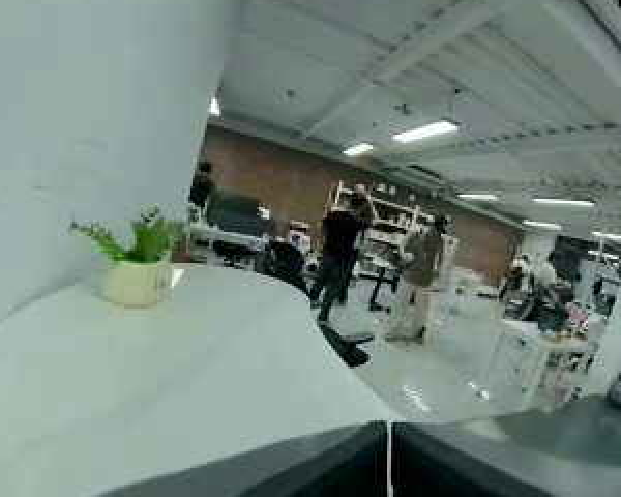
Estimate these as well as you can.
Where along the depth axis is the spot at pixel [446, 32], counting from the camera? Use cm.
about 181.0 centimetres
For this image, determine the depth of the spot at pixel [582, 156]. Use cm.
about 287.8 centimetres
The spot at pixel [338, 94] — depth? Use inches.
about 153.5 inches
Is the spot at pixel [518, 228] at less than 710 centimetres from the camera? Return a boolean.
true
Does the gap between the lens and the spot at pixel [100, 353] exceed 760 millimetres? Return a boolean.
false
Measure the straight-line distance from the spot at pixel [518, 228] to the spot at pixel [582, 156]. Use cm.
about 175.4 centimetres
